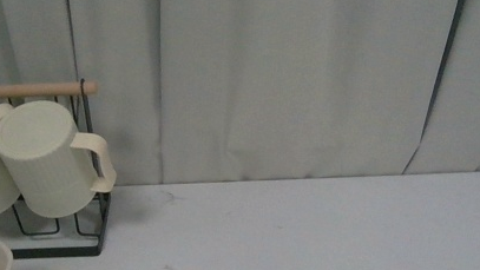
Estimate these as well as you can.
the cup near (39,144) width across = 9cm
